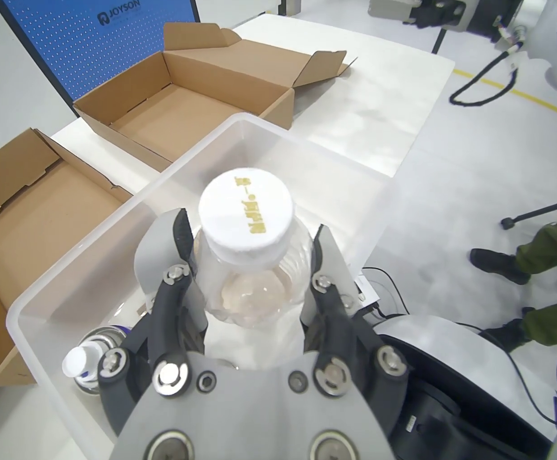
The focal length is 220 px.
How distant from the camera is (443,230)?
1.144 meters

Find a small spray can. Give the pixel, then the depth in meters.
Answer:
(88, 350), 0.113 meters

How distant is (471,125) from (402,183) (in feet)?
2.936

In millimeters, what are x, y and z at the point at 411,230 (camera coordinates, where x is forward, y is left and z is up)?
(1148, -686, -2)

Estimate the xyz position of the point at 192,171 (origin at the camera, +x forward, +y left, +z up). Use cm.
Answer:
(23.0, 9.4, 6.4)

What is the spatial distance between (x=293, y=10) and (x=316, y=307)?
423.1 centimetres

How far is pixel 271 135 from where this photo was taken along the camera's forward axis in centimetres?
24.0

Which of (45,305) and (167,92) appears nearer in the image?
(45,305)

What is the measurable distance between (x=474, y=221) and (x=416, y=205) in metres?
0.301

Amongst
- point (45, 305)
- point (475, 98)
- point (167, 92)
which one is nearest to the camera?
point (45, 305)

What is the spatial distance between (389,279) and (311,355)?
1092mm

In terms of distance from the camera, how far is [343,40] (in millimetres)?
569

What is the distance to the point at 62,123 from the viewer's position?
5.186ft

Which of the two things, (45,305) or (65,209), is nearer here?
(45,305)

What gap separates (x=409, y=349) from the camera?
0.582m

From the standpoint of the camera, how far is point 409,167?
1372mm

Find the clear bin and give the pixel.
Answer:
[302,148]

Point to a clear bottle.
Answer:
[253,302]

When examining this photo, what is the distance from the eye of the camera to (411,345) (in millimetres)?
579

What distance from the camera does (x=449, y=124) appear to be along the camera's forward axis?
159.3cm
